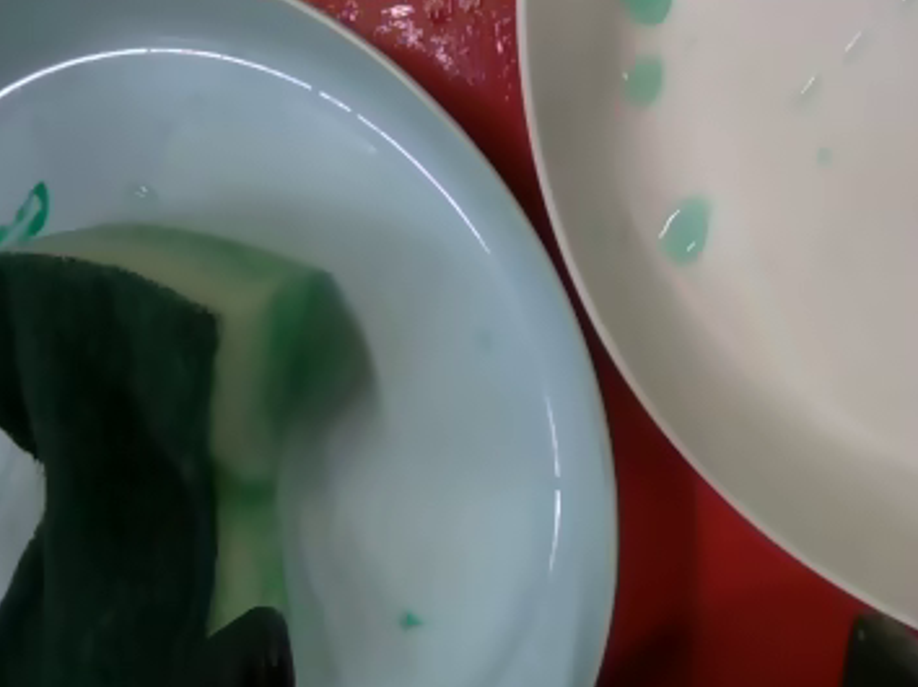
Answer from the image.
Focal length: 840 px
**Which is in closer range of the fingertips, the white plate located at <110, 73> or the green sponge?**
The green sponge.

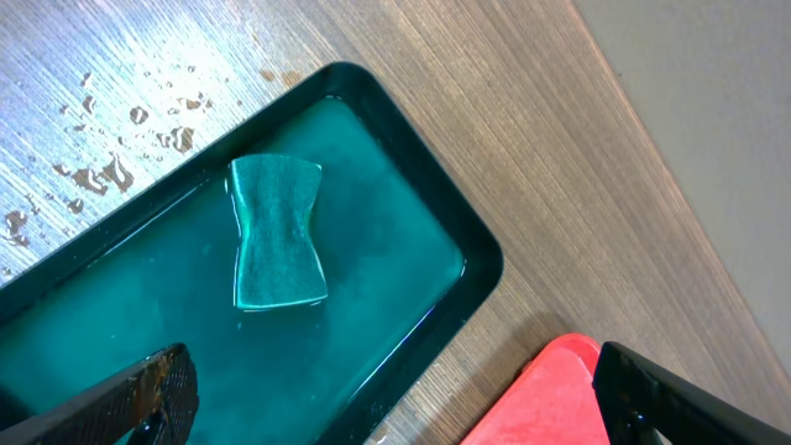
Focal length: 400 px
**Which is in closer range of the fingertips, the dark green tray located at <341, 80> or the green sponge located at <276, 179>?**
The green sponge.

